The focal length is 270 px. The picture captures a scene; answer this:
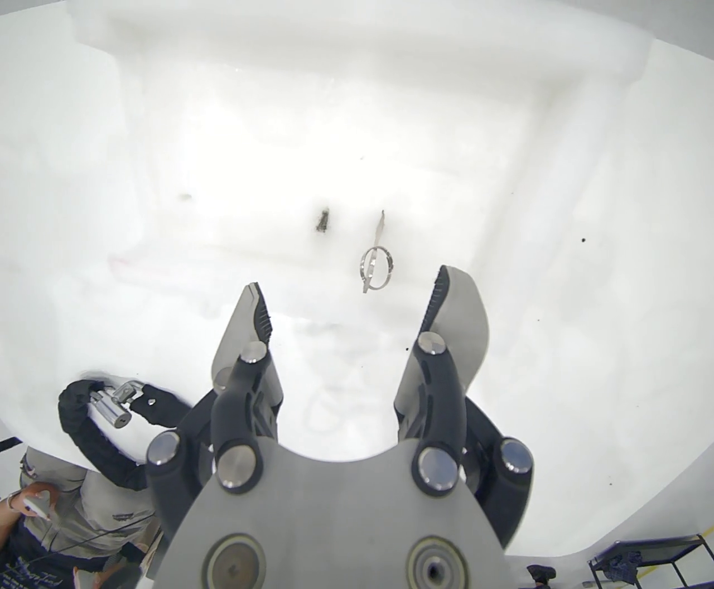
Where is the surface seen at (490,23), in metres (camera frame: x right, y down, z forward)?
(0.072, -0.131, 0.120)

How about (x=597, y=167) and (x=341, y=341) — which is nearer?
(x=597, y=167)

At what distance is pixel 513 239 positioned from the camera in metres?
0.169

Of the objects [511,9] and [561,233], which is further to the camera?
[561,233]

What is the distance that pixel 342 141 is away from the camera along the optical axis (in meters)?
0.156

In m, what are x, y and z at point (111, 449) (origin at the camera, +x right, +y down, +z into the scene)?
(-0.333, 0.234, 0.359)

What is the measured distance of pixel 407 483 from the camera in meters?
0.056

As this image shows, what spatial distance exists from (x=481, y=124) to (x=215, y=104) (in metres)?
0.155

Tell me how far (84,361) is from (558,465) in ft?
1.808

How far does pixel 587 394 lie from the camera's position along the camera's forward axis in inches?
9.13

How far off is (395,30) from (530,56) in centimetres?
7.0

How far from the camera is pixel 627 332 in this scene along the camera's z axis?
0.200 m

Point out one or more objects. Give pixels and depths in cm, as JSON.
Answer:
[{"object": "key", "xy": [376, 263], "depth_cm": 19.3}, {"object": "tray", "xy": [585, 110], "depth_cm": 13.2}]

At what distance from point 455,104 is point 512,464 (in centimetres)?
16.4

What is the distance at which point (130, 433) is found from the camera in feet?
1.143

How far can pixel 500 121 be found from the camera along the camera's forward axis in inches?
5.53

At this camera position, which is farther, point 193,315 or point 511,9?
point 193,315

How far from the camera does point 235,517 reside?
0.050 meters
